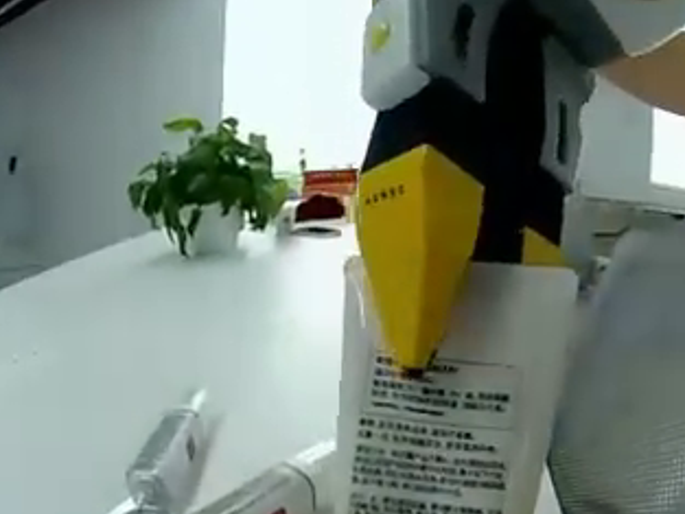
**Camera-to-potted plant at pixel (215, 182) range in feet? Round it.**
Maybe 3 ft.

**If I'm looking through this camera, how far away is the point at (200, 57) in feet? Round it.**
The camera is 8 ft from the point at (200, 57).

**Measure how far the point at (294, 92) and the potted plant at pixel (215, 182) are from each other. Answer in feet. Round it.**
Looks like 6 ft.

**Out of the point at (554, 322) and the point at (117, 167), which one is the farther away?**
Probably the point at (117, 167).

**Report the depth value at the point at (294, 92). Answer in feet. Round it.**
I'd say 8 ft.

